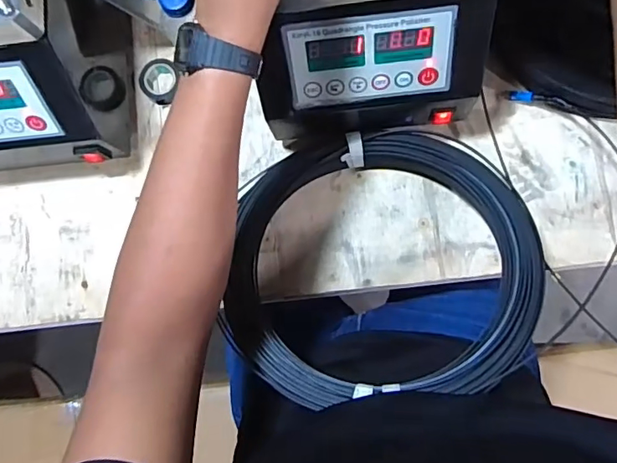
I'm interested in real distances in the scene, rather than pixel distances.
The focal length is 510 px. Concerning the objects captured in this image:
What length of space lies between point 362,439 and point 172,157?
24.1cm

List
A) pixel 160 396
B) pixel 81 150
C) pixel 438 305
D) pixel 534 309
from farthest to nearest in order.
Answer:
pixel 438 305 → pixel 81 150 → pixel 534 309 → pixel 160 396

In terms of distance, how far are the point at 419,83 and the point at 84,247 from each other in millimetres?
441

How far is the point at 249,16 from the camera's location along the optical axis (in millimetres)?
343

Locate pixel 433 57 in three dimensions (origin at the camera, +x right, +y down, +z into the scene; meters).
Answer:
(0.116, -0.162, 0.472)

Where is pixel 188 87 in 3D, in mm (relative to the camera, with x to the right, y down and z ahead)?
(-83, -100, 351)

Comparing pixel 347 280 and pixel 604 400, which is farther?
pixel 604 400

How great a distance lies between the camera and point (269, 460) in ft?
1.198

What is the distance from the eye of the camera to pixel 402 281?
597 mm

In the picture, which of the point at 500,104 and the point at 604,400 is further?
the point at 604,400

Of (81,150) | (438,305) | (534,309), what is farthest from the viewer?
(438,305)

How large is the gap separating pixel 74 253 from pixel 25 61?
0.251m

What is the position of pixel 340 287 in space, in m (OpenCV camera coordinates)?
(0.038, 0.066, 0.603)

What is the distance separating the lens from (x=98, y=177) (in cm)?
63.6

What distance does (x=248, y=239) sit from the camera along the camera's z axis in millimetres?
545

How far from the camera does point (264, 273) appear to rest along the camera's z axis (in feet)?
2.005

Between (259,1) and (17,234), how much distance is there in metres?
0.475

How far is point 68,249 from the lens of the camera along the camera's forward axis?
63.2 centimetres

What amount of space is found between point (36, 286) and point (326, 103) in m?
0.425

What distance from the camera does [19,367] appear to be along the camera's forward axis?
1566mm

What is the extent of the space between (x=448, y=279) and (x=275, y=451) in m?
0.306

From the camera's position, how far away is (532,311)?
47.0 centimetres

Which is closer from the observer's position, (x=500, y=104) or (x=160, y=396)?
(x=160, y=396)
